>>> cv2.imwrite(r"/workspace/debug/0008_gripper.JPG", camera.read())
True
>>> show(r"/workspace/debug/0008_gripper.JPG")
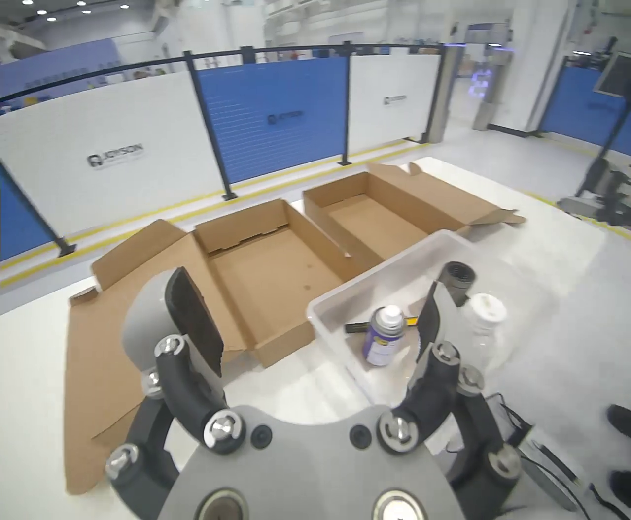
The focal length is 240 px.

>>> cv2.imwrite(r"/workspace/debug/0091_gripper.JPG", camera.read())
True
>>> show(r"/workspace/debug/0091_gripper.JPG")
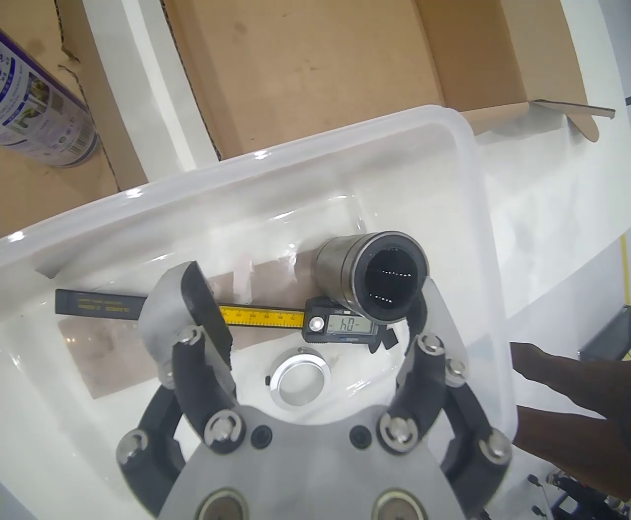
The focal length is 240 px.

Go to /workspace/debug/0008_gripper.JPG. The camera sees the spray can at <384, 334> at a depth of 1 foot.
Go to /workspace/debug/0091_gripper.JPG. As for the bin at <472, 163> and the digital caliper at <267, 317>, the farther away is the digital caliper.
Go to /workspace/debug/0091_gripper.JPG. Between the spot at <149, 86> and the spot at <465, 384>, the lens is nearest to the spot at <465, 384>.
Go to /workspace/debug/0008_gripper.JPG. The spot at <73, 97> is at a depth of 5 feet.
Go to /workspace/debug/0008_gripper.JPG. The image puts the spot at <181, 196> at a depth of 7 feet.
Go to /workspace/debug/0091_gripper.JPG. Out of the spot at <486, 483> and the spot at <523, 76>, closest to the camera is the spot at <486, 483>.
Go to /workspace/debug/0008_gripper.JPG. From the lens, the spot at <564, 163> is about 9 feet away.
